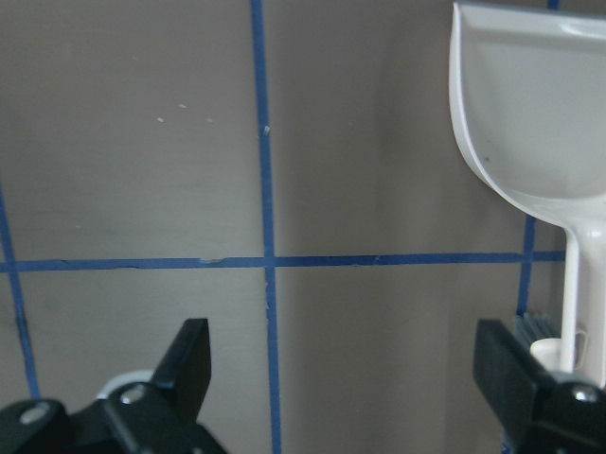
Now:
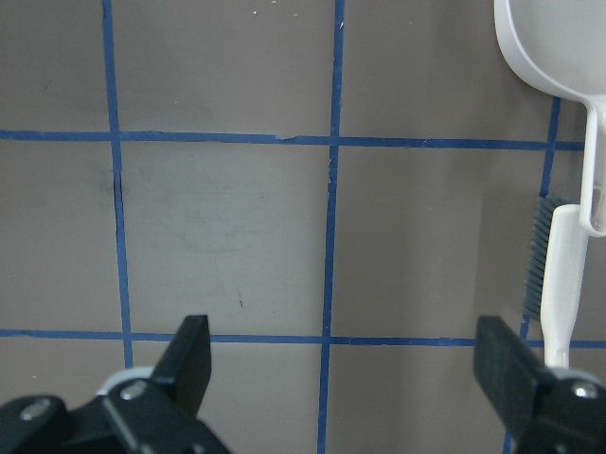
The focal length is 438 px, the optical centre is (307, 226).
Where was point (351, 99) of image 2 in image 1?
[286, 216]
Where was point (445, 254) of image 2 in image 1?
[407, 383]
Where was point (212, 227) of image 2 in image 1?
[134, 362]
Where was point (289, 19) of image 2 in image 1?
[204, 128]
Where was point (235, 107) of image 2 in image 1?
[149, 229]
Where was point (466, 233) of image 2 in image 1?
[430, 358]
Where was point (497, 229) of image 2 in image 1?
[467, 352]
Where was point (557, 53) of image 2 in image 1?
[533, 148]
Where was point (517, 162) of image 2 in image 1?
[488, 276]
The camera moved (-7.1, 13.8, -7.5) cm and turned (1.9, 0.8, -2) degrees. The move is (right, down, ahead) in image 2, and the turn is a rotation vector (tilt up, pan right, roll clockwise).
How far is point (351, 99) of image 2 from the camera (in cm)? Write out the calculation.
Match in image 1: (286, 216)
Lens distortion: small
Corrected for the turn = (286, 216) rotated by (-1.9, -0.8, 2) degrees = (280, 230)
Shift in y = 230 - 99 = 131 px
Pixels from centre = 230 - 226 = 4 px
Depth = (focal length * move down - pixels from centre * move ahead) / shift = (438 * 13.8 - 4 * (-7.5)) / 131 = (6044.4 - (-30)) / 131 = 6074.4 / 131 = 46.4 cm
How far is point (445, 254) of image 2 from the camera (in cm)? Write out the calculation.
Match in image 1: (407, 383)
Lens distortion: small
Corrected for the turn = (407, 383) rotated by (-1.9, -0.8, 2) degrees = (396, 402)
Shift in y = 402 - 254 = 148 px
Pixels from centre = 402 - 226 = 176 px
Depth = (focal length * move down - pixels from centre * move ahead) / shift = (438 * 13.8 - 176 * (-7.5)) / 148 = (6044.4 - (-1320)) / 148 = 7364.4 / 148 = 49.8 cm
